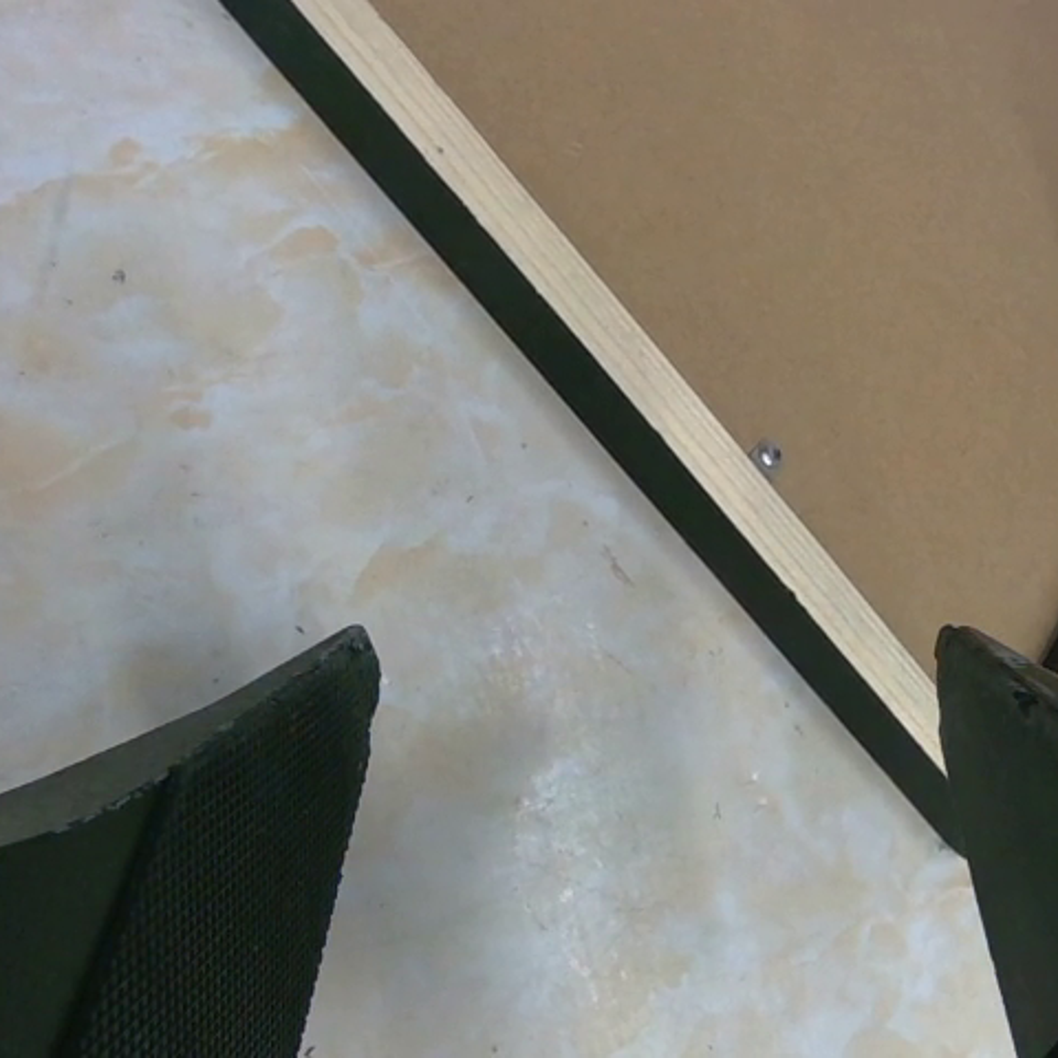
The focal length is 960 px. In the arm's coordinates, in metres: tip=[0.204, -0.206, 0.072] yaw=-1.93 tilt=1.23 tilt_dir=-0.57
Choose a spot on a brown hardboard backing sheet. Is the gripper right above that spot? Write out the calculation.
Brown hardboard backing sheet: at (884, 192)
Spot straight below the gripper: (516, 695)
Gap right in the image: about 0.099 m
Gap up in the image: about 0.149 m
Image right, in the arm's axes = (cos(yaw), sin(yaw)) = (cos(-1.93), sin(-1.93)) = (-0.352, -0.936)
Image up, in the arm's axes = (-sin(yaw), cos(yaw)) = (0.936, -0.352)
Move = gap right * image right + gap up * image up = 0.099 * (-0.352, -0.936) + 0.149 * (0.936, -0.352) = (0.105, -0.145) m
New position = tip + move = (0.204, -0.206) + (0.105, -0.145) = (0.309, -0.351) m
Length of the move = sqrt(0.105^2 + (-0.145)^2) = 0.179 m
Lined up (within 0.02 m)? 0.179 >= 0.02, so no
